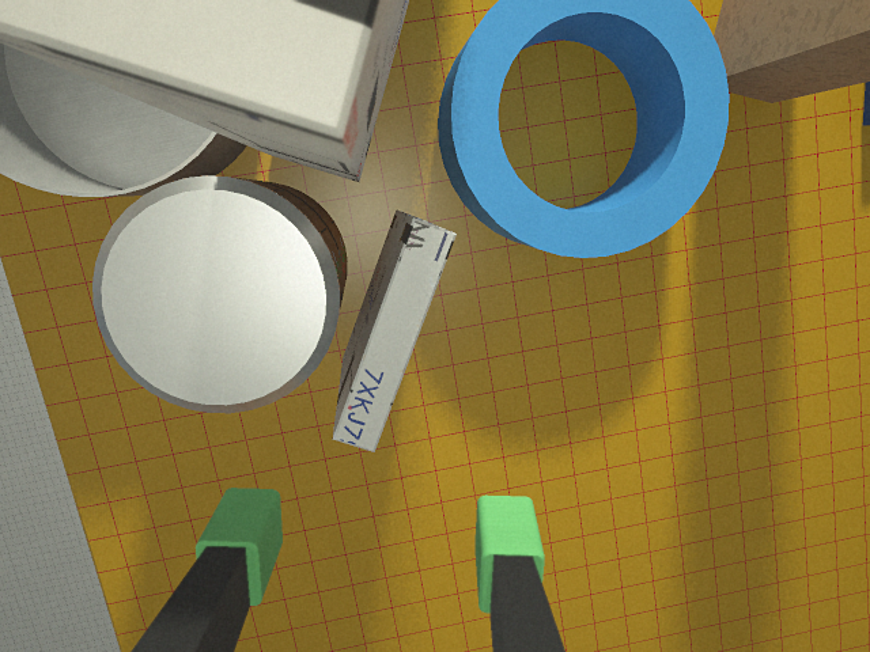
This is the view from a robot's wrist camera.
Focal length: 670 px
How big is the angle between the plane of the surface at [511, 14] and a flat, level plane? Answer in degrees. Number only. 0
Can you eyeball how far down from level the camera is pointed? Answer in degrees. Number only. 77
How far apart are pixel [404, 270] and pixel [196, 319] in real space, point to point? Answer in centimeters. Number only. 6.5
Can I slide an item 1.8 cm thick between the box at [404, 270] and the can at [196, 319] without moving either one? No
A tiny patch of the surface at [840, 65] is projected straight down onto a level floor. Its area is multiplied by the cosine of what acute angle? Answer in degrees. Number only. 90
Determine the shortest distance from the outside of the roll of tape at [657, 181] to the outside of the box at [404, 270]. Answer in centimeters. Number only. 1.9
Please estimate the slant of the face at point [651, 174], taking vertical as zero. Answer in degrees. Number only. 0
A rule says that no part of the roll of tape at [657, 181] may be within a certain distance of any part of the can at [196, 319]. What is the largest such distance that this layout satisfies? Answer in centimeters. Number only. 5.6
